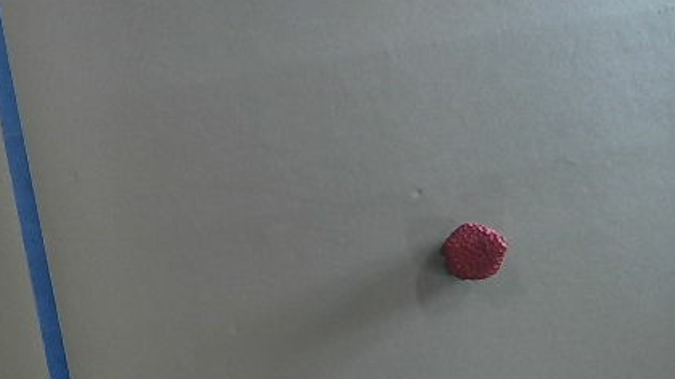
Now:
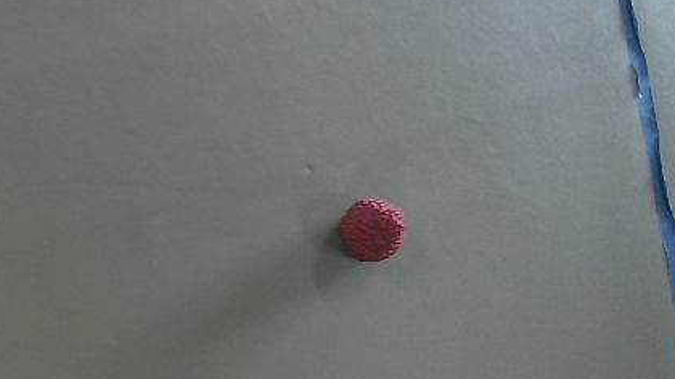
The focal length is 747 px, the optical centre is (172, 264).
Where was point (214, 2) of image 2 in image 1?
[346, 39]
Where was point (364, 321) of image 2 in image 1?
[458, 336]
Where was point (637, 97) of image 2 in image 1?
out of view
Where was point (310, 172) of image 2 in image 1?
[420, 195]
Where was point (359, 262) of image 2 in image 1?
[459, 280]
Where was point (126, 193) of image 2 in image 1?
[255, 200]
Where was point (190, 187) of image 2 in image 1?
[312, 199]
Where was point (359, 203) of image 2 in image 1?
[464, 225]
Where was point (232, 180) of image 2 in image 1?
[349, 196]
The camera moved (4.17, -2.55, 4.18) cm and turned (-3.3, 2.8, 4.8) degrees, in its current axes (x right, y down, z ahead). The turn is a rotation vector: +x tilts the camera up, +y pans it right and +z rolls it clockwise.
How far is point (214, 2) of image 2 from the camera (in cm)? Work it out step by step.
Same point in image 1: (346, 39)
Lens distortion: small
Corrected for the turn = (346, 39) rotated by (3.3, -2.8, -4.8) degrees = (290, -19)
Shift in x = 290 − 214 = 76 px
Pixels from centre = 290 − 172 = 118 px
Depth = (focal length × move right − pixels from centre × move ahead) / shift = (747 × 4.17 − 118 × 4.18) / 76 = (3114.99 − 493.24) / 76 = 2621.75 / 76 = 34.5 cm
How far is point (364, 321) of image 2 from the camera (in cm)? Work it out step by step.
Same point in image 1: (458, 336)
Lens distortion: small
Corrected for the turn = (458, 336) rotated by (3.3, -2.8, -4.8) degrees = (419, 270)
Shift in x = 419 − 364 = 55 px
Pixels from centre = 419 − 172 = 247 px
Depth = (focal length × move right − pixels from centre × move ahead) / shift = (747 × 4.17 − 247 × 4.18) / 55 = (3114.99 − 1032.46) / 55 = 2082.53 / 55 = 37.9 cm
